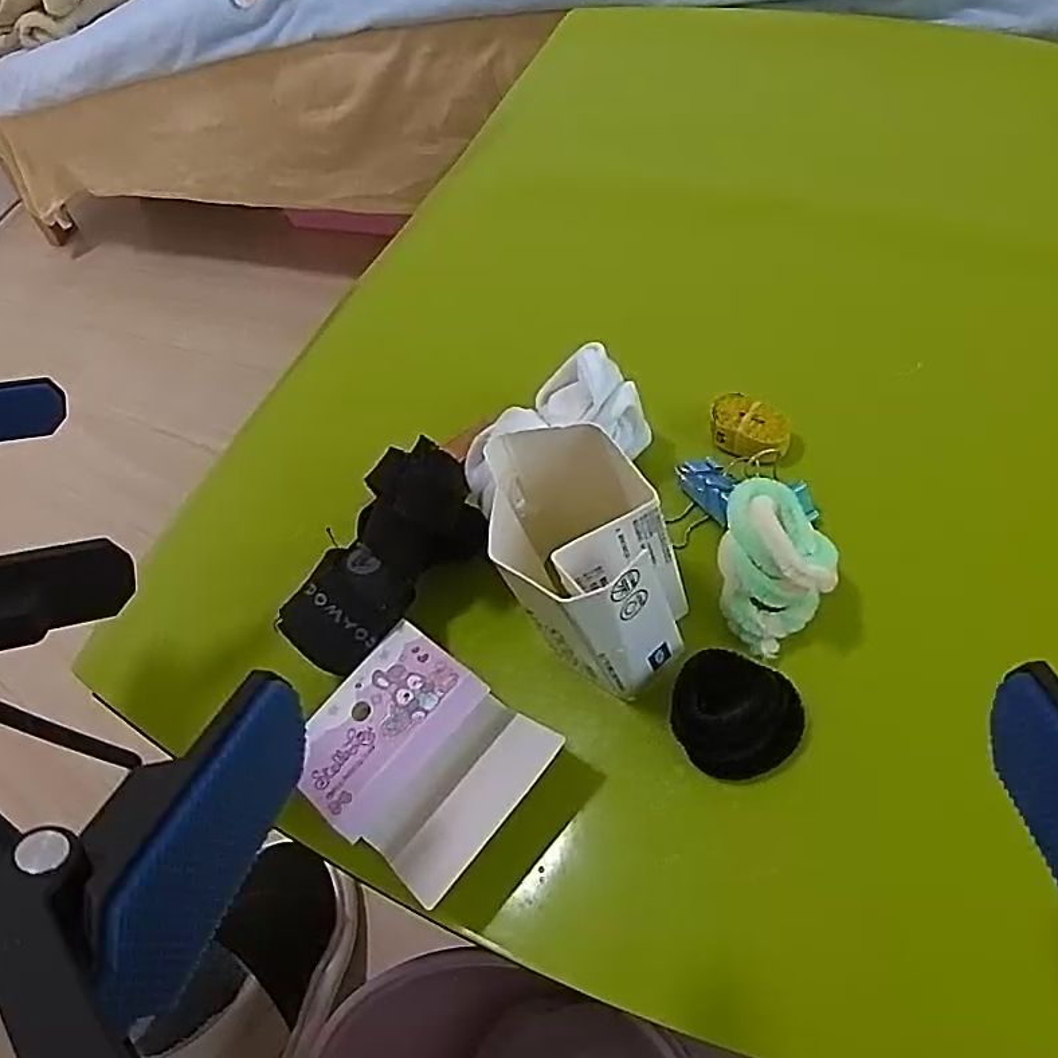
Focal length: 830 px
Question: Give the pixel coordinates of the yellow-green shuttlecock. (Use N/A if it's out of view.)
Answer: N/A

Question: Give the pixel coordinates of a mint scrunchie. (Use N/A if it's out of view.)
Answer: (778,564)

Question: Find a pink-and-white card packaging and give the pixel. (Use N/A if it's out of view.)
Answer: (428,752)

